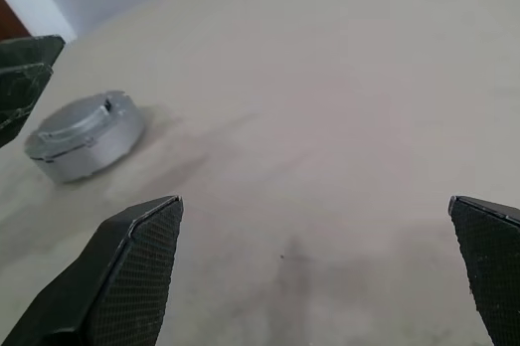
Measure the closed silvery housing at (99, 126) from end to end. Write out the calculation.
Actual size ≈ 7.8 cm
Edges: (39, 166), (135, 104)
Size in pixels = √((135 − 39)² + (166 − 104)²) = 114 px
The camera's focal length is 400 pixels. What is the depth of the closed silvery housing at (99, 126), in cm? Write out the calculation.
Distance = focal length × actual size ÷ size in pixels = 400 × 7.8 ÷ 114 = 27.4 cm
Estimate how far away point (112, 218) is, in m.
0.081
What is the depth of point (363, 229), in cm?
17.6
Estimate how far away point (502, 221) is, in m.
0.079
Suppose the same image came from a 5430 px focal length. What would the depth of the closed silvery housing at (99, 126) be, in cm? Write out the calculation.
Distance = focal length × actual size ÷ size in pixels = 5430 × 7.8 ÷ 114 = 371.5 cm
